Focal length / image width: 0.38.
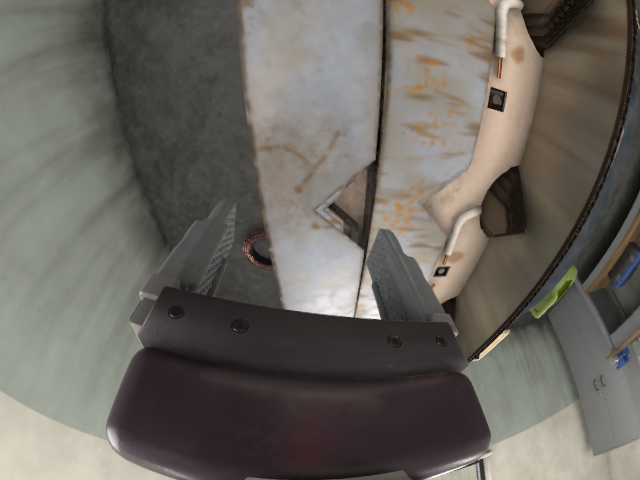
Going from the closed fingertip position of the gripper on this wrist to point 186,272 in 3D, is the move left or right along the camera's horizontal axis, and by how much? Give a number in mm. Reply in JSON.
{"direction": "left", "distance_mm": 41}

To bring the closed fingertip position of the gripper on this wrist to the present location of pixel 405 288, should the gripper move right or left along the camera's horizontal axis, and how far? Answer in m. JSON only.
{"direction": "right", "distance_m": 0.048}

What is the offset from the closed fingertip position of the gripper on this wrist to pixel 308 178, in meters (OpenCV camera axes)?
(0.000, -0.047, 0.043)

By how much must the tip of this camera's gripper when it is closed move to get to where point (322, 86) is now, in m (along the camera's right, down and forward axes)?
(0.011, -0.103, -0.006)

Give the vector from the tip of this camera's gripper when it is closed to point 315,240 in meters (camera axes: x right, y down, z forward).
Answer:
(0.005, 0.004, 0.086)

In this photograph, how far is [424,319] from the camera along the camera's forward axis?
9.0 cm

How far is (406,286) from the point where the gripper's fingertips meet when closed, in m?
0.07

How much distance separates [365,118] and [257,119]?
8.0 cm

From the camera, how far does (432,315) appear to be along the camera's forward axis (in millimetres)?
89

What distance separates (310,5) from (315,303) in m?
0.31

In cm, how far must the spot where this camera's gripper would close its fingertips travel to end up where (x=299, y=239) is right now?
8.7

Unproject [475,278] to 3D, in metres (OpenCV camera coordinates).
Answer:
(0.224, 0.056, 0.300)

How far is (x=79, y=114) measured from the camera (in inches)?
19.60

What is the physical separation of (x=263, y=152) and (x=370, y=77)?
0.326 ft

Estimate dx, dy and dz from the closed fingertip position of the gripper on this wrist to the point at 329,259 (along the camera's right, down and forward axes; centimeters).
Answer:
(1.9, 2.5, 10.3)

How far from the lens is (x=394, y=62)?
0.453 feet

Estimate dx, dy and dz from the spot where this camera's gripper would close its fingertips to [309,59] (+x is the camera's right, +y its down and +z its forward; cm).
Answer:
(0.2, -11.8, -1.9)

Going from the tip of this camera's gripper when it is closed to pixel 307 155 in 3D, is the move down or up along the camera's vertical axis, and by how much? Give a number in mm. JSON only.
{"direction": "up", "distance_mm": 62}

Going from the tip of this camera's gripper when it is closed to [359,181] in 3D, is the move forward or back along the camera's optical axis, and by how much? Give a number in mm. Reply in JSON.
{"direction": "forward", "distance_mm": 78}

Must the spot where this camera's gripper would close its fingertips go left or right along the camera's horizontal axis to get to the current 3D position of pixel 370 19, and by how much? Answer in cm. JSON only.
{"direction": "right", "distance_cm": 4.3}
